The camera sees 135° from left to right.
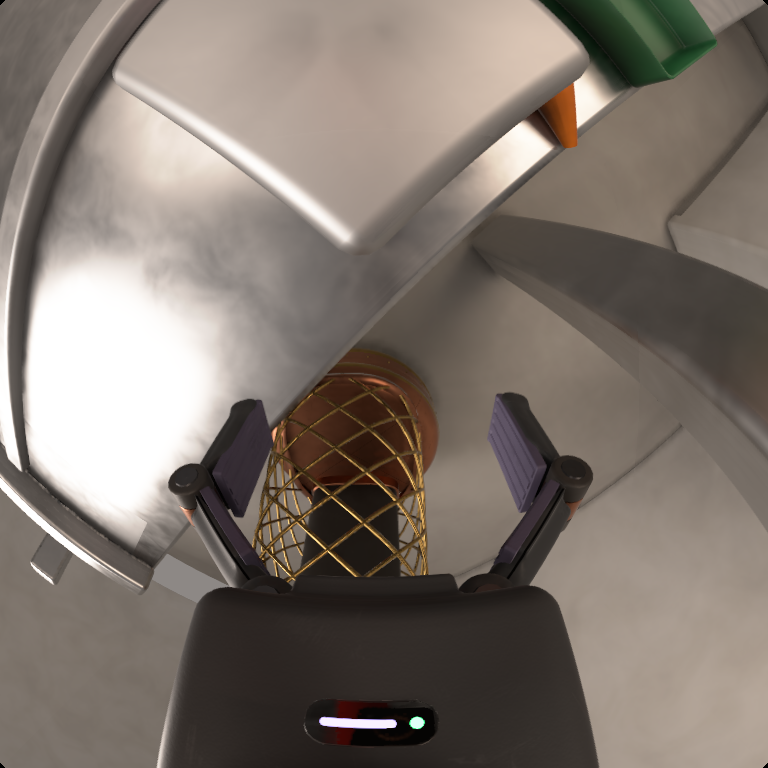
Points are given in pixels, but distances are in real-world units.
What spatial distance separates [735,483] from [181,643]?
12.362ft

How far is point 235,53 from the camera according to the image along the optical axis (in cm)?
6.2

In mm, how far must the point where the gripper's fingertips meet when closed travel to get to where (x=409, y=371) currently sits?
882

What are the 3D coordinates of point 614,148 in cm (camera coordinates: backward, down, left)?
(-65.6, -75.1, -73.5)

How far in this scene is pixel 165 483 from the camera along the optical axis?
1.185 feet

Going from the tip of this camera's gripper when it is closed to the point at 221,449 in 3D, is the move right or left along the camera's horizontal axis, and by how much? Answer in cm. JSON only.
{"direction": "left", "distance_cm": 5.4}

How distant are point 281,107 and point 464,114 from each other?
0.060 meters

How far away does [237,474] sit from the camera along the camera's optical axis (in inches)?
4.01

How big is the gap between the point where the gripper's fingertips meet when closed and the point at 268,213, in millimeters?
178

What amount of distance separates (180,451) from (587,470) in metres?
0.393

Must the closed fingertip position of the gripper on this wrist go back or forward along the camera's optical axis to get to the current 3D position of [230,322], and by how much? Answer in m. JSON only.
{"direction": "forward", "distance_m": 0.115}

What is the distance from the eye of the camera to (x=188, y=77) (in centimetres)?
6.4

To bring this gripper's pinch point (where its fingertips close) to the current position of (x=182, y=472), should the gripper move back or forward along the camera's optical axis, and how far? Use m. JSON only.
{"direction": "back", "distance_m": 0.047}

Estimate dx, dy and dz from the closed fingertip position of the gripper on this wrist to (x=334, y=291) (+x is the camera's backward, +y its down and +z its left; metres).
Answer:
(-0.104, -0.086, 0.036)

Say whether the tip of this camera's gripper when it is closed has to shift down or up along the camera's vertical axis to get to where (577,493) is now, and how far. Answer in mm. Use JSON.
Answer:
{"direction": "down", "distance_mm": 18}

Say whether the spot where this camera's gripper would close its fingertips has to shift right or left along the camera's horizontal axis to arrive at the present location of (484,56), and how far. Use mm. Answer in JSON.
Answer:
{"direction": "right", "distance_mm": 36}

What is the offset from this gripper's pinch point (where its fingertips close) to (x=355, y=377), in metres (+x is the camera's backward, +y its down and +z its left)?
(-0.702, -0.032, 0.071)

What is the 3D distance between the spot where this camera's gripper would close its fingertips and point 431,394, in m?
1.000

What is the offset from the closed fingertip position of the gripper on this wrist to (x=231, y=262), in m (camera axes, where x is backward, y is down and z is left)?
(-0.089, -0.110, 0.118)

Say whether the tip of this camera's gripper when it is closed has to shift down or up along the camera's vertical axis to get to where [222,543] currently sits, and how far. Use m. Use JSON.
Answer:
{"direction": "down", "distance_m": 0.026}
